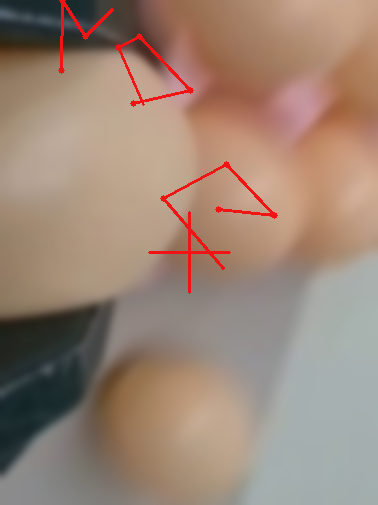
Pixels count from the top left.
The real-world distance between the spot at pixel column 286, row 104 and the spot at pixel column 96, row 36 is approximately 11.2 cm.
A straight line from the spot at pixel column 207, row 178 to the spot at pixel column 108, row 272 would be 9.1 cm long.
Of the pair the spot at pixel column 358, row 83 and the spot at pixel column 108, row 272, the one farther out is the spot at pixel column 358, row 83.
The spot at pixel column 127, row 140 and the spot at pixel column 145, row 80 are 1.0 cm apart.
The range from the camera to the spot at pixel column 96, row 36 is 7.8 cm.
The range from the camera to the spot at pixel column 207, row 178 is 17.3 cm.
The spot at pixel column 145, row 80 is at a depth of 8.6 cm.
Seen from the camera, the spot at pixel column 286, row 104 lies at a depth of 18.3 cm.
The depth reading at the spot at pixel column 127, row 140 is 8.0 cm.
